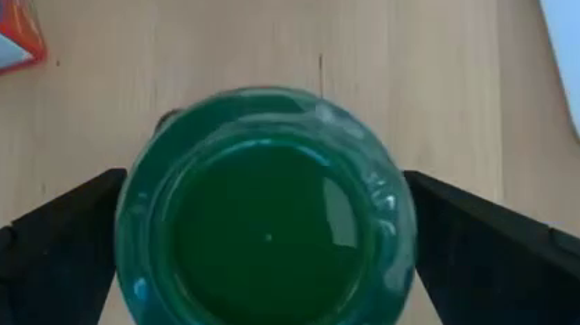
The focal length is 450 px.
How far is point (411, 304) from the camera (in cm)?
17.0
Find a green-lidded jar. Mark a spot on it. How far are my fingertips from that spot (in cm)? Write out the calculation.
Where the fingertips would meet: pixel (268, 190), depth ≈ 10.9 cm
Green-lidded jar: pixel (265, 215), depth ≈ 6.5 cm
Ahead = object depth - fingertip depth = 6.5 - 10.9 = -4.4 cm
Right of the fingertips ≈ -0.5 cm
Down from the fingertips ≈ -0.4 cm
Distance = √(ahead² + right² + down²) = √((-4.4)² + (-0.5)² + (-0.4)²) = 4.4 cm
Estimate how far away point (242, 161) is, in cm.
6.6
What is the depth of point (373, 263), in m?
0.064
